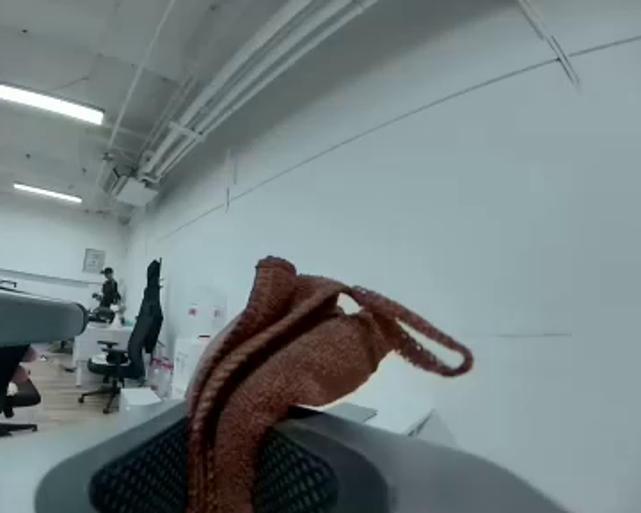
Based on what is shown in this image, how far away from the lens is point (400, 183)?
1.47m

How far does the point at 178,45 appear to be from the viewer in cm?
203.0

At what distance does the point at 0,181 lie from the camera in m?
2.67

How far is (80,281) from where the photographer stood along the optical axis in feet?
13.33

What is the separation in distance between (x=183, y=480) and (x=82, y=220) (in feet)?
21.57

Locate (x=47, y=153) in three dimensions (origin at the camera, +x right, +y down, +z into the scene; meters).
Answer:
(-4.273, -1.841, 2.744)

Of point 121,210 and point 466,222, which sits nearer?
point 466,222

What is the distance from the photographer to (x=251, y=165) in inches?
95.43

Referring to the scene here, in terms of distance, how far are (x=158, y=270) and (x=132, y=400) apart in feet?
5.44

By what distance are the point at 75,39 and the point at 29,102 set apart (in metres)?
0.85

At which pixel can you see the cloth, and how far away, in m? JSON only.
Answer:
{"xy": [265, 377], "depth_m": 0.074}

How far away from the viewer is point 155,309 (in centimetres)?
262.8

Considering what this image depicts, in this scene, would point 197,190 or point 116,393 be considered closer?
point 116,393

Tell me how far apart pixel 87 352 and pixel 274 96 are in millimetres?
3599

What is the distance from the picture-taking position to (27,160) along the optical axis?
2.68 m

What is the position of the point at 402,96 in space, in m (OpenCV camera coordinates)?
(0.532, -0.942, 1.551)

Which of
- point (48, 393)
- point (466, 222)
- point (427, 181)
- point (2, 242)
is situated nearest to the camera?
point (466, 222)

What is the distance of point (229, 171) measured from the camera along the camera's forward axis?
2.67 metres
